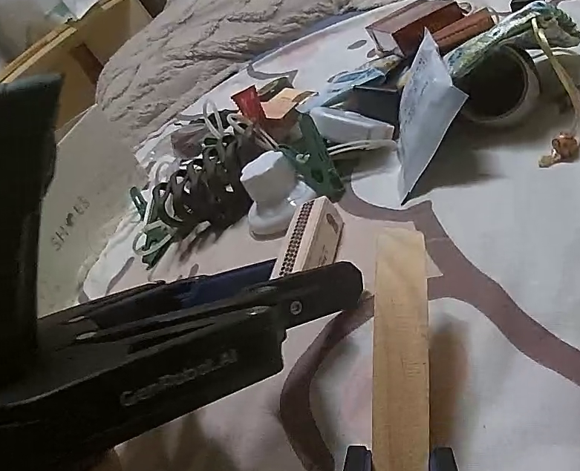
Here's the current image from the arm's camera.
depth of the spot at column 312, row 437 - 0.146 m
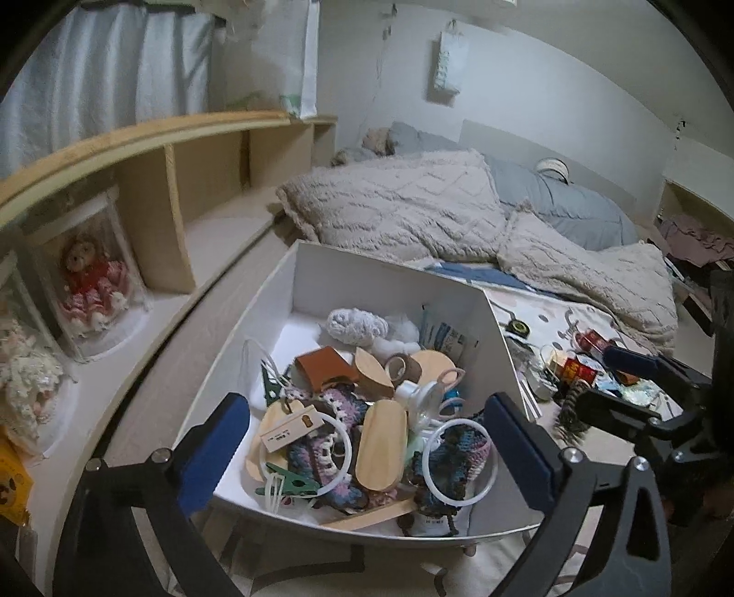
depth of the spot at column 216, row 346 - 0.370 m
